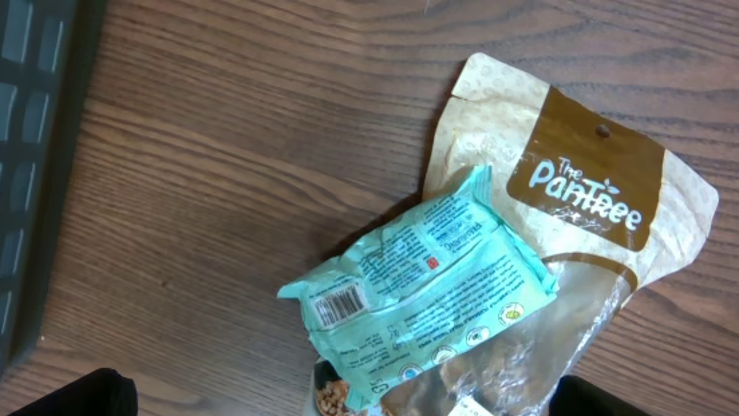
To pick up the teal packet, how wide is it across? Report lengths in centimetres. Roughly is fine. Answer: 7 cm
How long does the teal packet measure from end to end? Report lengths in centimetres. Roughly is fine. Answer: It's 11 cm long.
